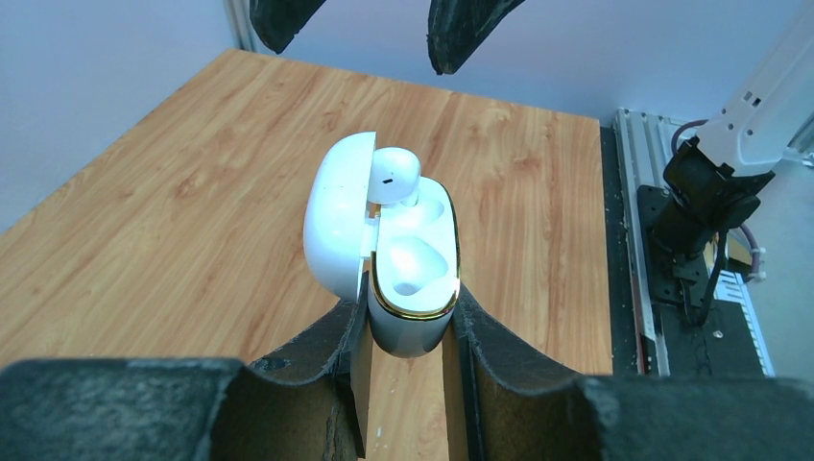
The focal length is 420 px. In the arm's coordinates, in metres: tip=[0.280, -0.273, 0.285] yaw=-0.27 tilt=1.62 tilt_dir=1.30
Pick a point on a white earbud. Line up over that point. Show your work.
White earbud: pixel (396, 165)
Where the gripper would land: (410, 283)
Offset right in the image ≈ -0.004 m
Offset up in the image ≈ 0.000 m
Image right, in the arm's axes = (cos(yaw), sin(yaw)) = (cos(-0.27), sin(-0.27)) = (0.964, -0.267)
Image up, in the arm's axes = (-sin(yaw), cos(yaw)) = (0.267, 0.964)
Move = offset right × image right + offset up × image up = -0.004 × (0.964, -0.267) + 0.000 × (0.267, 0.964) = (-0.004, 0.001) m
New position = tip + move = (0.280, -0.273) + (-0.004, 0.001) = (0.276, -0.272) m
Length of the move = √((-0.004)² + 0.001²) = 0.004 m
Lined up to begin with (within 0.02 m)? 0.004 < 0.02, so yes
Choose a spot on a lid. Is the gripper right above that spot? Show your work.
Lid: pixel (334, 226)
Where the gripper would land: (410, 283)
Offset right in the image ≈ -0.017 m
Offset up in the image ≈ -0.023 m (measured in the arm's xy plane; from this camera angle, the point appears above the landing spot)
Image right, in the arm's axes = (cos(yaw), sin(yaw)) = (cos(-0.27), sin(-0.27)) = (0.964, -0.267)
Image up, in the arm's axes = (-sin(yaw), cos(yaw)) = (0.267, 0.964)
Move = offset right × image right + offset up × image up = -0.017 × (0.964, -0.267) + (-0.023) × (0.267, 0.964) = (-0.023, -0.018) m
New position = tip + move = (0.280, -0.273) + (-0.023, -0.018) = (0.257, -0.291) m
Length of the move = √((-0.023)² + (-0.018)²) = 0.029 m
Lined up (within 0.02 m)? 0.029 ≥ 0.02, so no
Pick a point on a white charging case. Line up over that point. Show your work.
White charging case: pixel (399, 235)
Where the gripper would land: (410, 283)
Offset right in the image ≈ -0.003 m
Offset up in the image ≈ -0.014 m (measured in the arm's xy plane; from this camera angle, the point appears above the landing spot)
Image right, in the arm's axes = (cos(yaw), sin(yaw)) = (cos(-0.27), sin(-0.27)) = (0.964, -0.267)
Image up, in the arm's axes = (-sin(yaw), cos(yaw)) = (0.267, 0.964)
Move = offset right × image right + offset up × image up = -0.003 × (0.964, -0.267) + (-0.014) × (0.267, 0.964) = (-0.007, -0.013) m
New position = tip + move = (0.280, -0.273) + (-0.007, -0.013) = (0.273, -0.286) m
Length of the move = √((-0.007)² + (-0.013)²) = 0.015 m
Lined up to begin with (within 0.02 m)? 0.015 < 0.02, so yes
